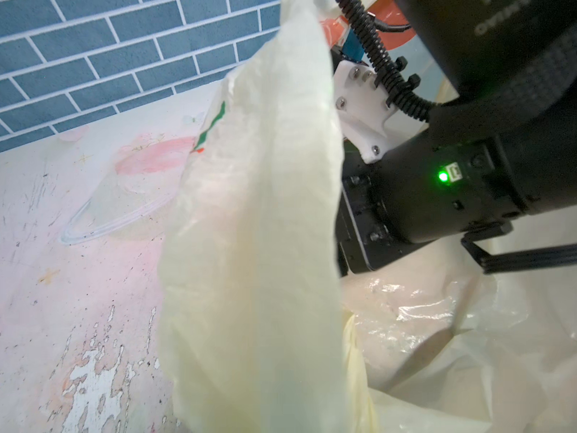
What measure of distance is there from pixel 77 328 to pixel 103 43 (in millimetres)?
462

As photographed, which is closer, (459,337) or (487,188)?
(487,188)

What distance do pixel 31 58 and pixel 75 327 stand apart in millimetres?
443

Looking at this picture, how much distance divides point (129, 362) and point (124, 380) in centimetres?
1.4

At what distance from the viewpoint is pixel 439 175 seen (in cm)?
10.7

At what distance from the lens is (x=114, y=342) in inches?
8.67

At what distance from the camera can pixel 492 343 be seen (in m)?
0.200

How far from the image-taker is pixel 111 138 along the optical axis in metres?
0.432

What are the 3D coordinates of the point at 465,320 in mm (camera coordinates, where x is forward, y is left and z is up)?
(211, -151, -84)

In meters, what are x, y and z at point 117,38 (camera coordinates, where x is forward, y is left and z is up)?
(0.444, 0.311, 0.301)

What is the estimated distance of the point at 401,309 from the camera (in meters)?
0.221

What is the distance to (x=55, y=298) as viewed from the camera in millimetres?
251

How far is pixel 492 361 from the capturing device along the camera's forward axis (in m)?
0.191

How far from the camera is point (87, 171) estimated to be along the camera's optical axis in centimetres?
38.2

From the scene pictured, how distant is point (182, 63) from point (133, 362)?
21.06 inches

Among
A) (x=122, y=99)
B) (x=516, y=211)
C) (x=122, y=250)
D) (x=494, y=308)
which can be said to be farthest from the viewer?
(x=122, y=99)

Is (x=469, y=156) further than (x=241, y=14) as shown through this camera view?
No

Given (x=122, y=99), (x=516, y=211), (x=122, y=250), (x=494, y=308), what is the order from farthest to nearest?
(x=122, y=99), (x=122, y=250), (x=494, y=308), (x=516, y=211)

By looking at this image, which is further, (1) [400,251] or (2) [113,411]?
(2) [113,411]

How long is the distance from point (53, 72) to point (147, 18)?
18.7cm

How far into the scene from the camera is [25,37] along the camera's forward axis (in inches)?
15.03

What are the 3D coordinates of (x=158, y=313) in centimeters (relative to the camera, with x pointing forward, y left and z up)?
(23.6, 13.4, -9.3)

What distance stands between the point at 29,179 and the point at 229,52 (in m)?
0.445
